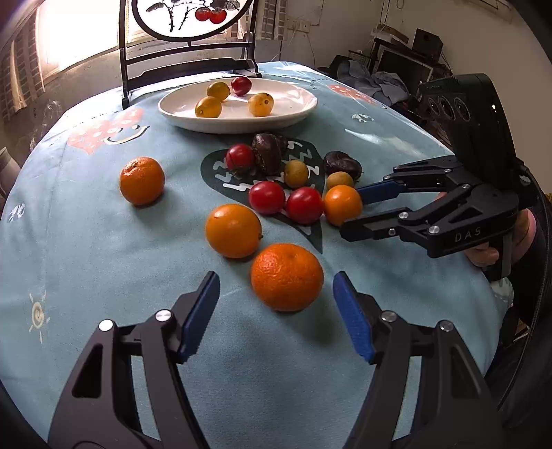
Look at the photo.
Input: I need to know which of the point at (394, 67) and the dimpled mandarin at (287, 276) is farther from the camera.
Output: the point at (394, 67)
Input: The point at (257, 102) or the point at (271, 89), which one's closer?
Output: the point at (257, 102)
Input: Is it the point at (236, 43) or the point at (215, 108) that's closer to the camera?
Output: the point at (215, 108)
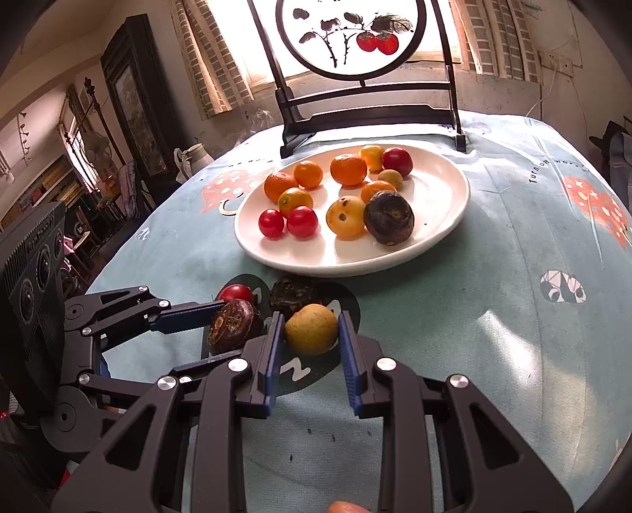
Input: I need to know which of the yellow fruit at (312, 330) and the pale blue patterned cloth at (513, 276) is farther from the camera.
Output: the pale blue patterned cloth
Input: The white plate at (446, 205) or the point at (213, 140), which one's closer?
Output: the white plate at (446, 205)
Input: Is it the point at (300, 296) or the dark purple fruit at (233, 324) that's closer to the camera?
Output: the dark purple fruit at (233, 324)
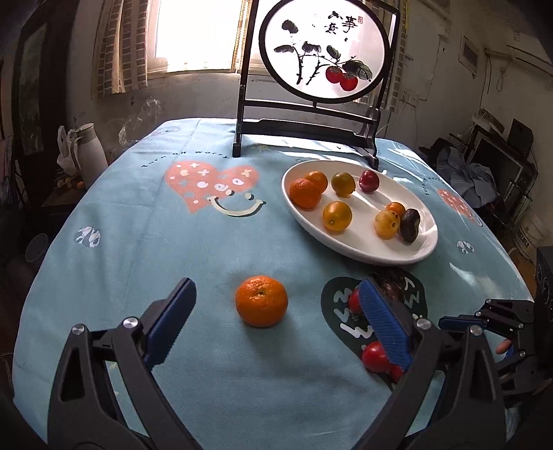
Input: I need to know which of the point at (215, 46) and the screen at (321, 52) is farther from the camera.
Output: the point at (215, 46)
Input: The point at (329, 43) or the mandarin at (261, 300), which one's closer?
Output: the mandarin at (261, 300)
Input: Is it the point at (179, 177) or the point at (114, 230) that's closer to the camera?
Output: the point at (114, 230)
